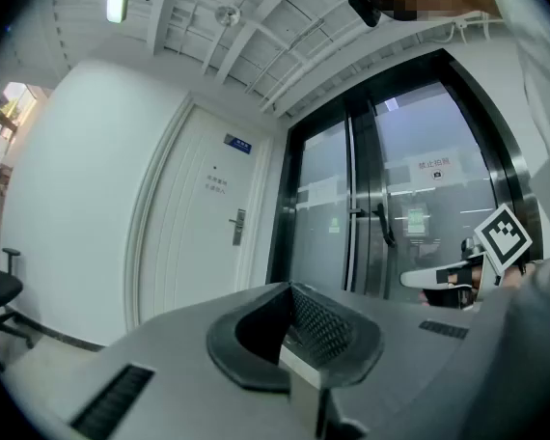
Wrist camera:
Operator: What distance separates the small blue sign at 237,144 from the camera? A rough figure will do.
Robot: 53 in.
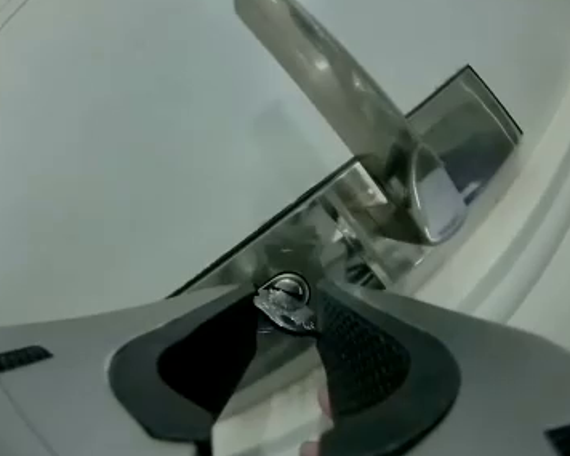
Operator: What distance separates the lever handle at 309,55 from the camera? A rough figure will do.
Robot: 3 in.
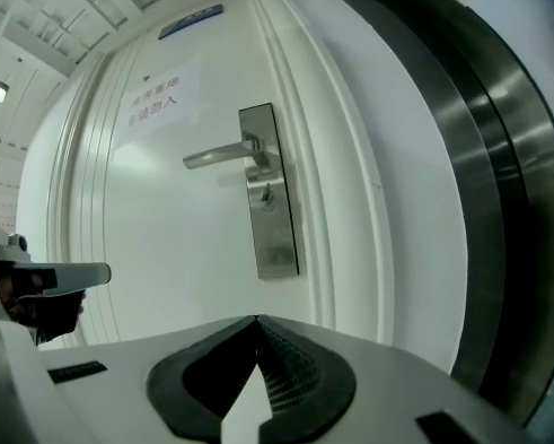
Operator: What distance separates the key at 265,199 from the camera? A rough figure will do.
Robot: 11 in.
